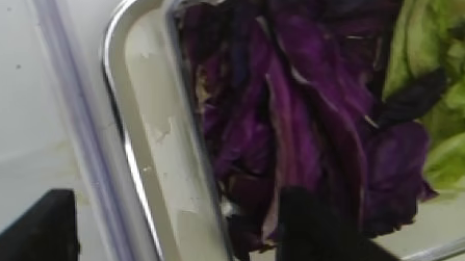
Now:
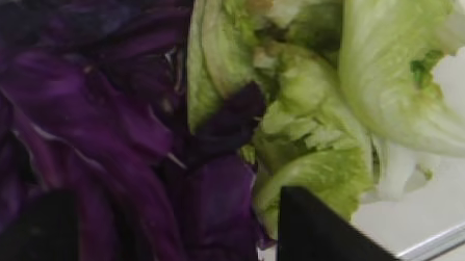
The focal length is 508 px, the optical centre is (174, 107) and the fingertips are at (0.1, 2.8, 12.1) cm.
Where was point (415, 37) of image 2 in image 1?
out of view
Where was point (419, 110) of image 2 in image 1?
out of view
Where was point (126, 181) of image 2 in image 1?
[345, 125]
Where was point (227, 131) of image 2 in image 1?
[413, 103]
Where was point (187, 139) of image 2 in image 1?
[377, 106]
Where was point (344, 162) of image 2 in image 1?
out of view
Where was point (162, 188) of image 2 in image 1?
[360, 139]
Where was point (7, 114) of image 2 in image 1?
[268, 61]
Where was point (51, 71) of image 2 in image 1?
[307, 33]
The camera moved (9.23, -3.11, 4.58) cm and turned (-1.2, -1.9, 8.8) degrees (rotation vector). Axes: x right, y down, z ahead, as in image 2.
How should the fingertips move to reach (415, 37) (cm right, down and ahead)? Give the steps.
In image 1: out of view, so can't triangulate
Depth ≈ 16.0 cm
Right of the camera = (x - centre x) * depth / focal length = (415 - 174) * 16.0 / 508 = 7.6 cm
Down from the camera = (y - centre y) * depth / focal length = (37 - 107) * 16.0 / 508 = -2.2 cm
From the fingertips = (right, down, depth) - fingertips = (7.6, -2.2, 16.0) - (0.1, 2.8, 12.1) = (7.5, -5.0, 3.9) cm
Is that point where the fingertips would close? no
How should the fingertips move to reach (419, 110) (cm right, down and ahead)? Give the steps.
In image 1: out of view, so can't triangulate
Depth ≈ 17.1 cm
Right of the camera = (x - centre x) * depth / focal length = (419 - 174) * 17.1 / 508 = 8.2 cm
Down from the camera = (y - centre y) * depth / focal length = (110 - 107) * 17.1 / 508 = 0.1 cm
From the fingertips = (right, down, depth) - fingertips = (8.2, 0.1, 17.1) - (0.1, 2.8, 12.1) = (8.1, -2.7, 5.0) cm
Is that point where the fingertips would close? no
